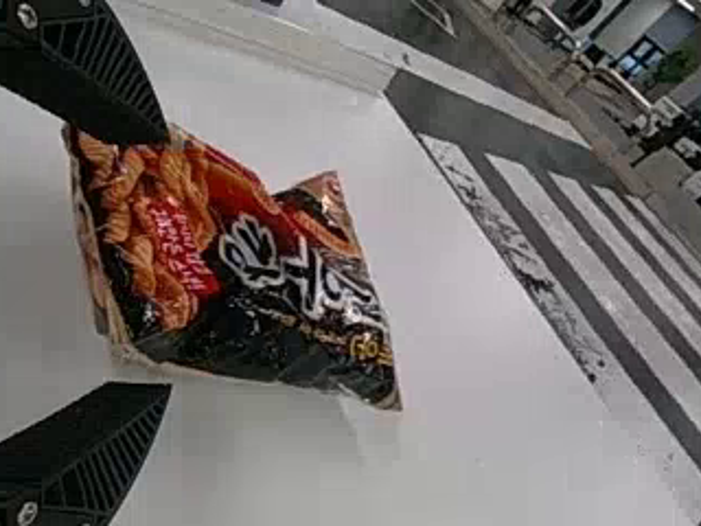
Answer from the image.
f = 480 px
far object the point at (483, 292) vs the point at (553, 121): the point at (553, 121)
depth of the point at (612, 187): 506.1 centimeters
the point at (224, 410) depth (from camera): 25.0 centimeters
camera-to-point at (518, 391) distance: 40.3 centimeters
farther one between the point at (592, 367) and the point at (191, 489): the point at (592, 367)
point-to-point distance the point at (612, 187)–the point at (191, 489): 568.1 centimeters
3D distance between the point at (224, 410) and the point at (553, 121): 609.2 centimeters
